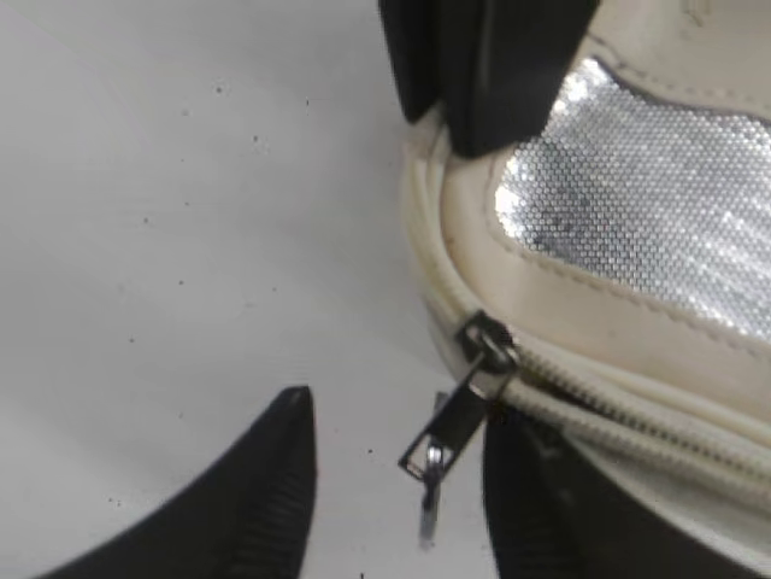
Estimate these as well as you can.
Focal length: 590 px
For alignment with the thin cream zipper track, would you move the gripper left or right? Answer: right
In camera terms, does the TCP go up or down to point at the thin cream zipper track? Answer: up
